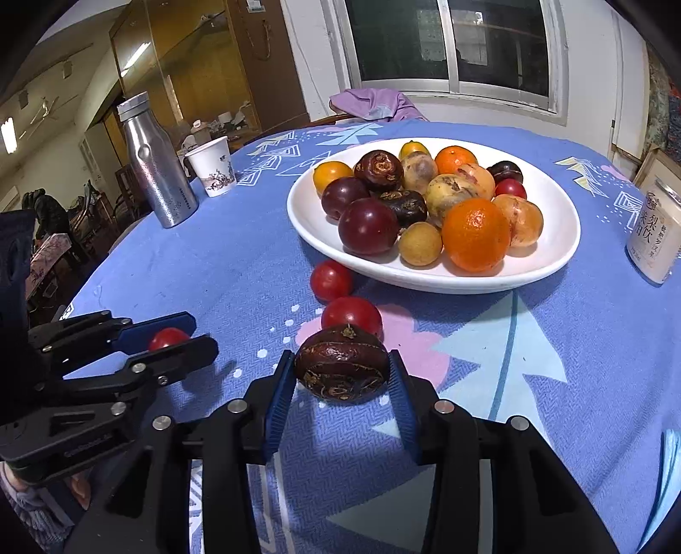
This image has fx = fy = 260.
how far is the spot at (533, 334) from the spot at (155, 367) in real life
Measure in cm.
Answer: 21.0 cm
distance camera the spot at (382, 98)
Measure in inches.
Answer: 33.4 in
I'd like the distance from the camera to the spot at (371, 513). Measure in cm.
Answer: 8.6 cm
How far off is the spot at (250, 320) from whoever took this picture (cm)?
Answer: 17.7 cm
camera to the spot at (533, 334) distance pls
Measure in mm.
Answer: 127 mm
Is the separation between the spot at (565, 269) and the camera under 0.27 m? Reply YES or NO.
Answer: YES
